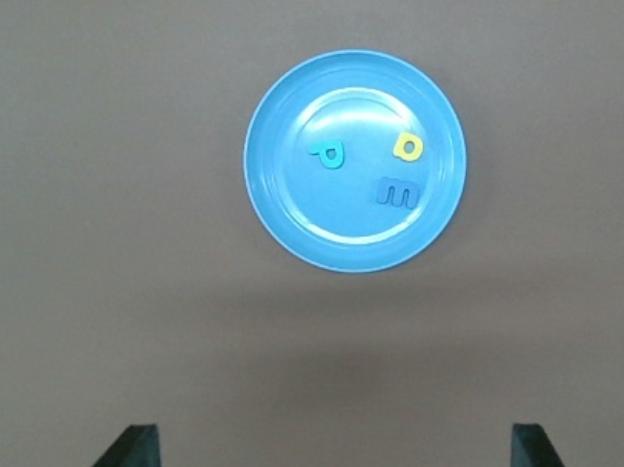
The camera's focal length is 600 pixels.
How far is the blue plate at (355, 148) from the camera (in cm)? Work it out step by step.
True size ≈ 19.8 cm
Opposite edges: (245, 161), (466, 161)
Size in the image = 466 - 245 = 221 px
Distance = focal length * true size / size in the image = 600 * 19.8 / 221 = 53.8 cm
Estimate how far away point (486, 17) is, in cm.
54.4
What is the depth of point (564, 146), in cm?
55.6
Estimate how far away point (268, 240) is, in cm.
56.3
